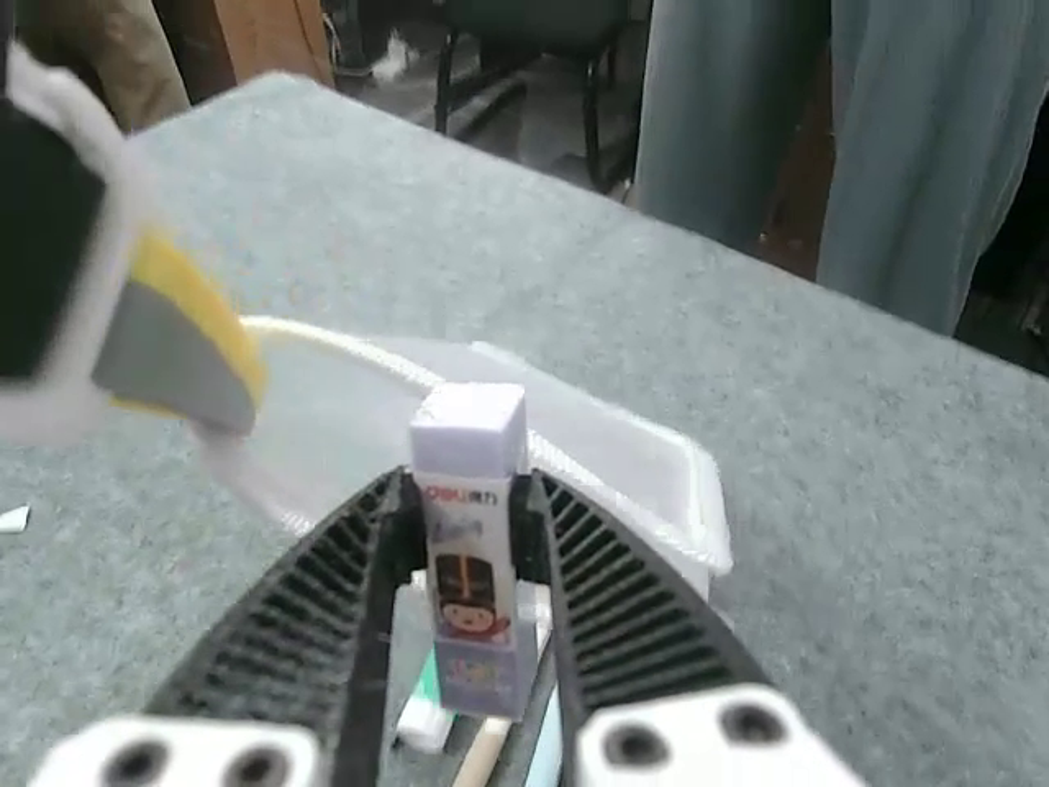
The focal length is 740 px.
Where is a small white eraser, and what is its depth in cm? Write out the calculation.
Location: (471, 425)
Endpoints: (410, 431), (525, 431)
Size in the image = 525 - 410 = 115 px
Physical size: about 2.1 cm
Distance from the camera = focal length * physical size / size in the image = 740 * 2.1 / 115 = 13.5 cm
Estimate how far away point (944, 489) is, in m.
0.40
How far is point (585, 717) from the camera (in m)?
0.08
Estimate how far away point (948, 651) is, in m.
0.34
